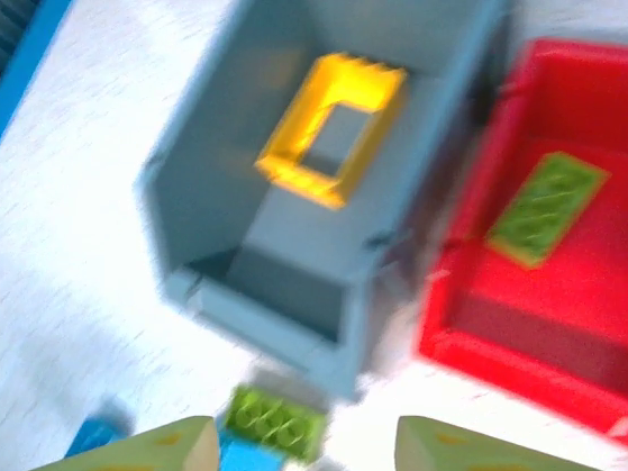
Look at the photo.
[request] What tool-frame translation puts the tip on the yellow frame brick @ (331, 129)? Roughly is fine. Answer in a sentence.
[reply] That's 1 in to the right, 1 in up and 12 in forward.
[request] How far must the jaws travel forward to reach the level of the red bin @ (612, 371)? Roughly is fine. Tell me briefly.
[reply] Approximately 5 in.
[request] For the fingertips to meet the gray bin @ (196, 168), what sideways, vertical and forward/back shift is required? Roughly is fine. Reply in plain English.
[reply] Approximately 3 in to the left, 0 in up and 8 in forward.
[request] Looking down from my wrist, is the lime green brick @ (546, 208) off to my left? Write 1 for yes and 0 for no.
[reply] 0
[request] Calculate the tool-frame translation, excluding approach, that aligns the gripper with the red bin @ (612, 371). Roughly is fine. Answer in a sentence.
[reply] The in-plane displacement from the gripper axis to the red bin @ (612, 371) amounts to 7 in to the right and 3 in down.
